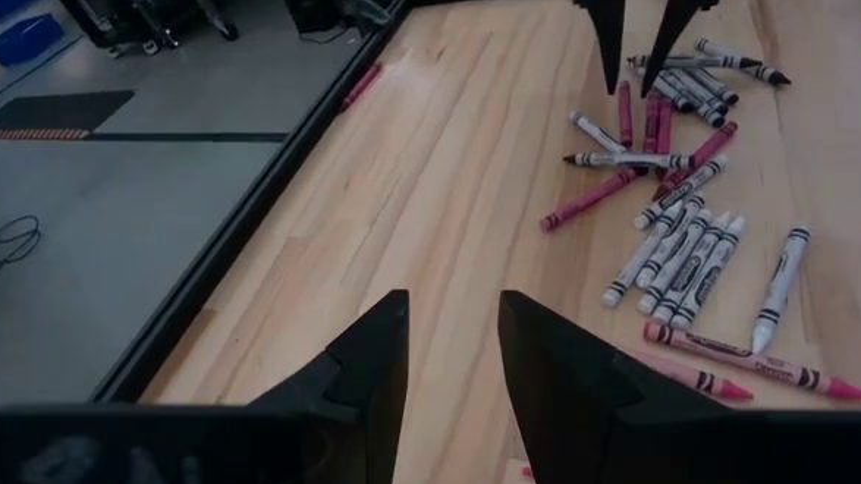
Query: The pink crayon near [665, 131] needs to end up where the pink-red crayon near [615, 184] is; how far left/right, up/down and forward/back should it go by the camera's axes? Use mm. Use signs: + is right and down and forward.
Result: (-46, +41, -20)
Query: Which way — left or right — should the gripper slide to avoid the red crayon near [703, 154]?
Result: left
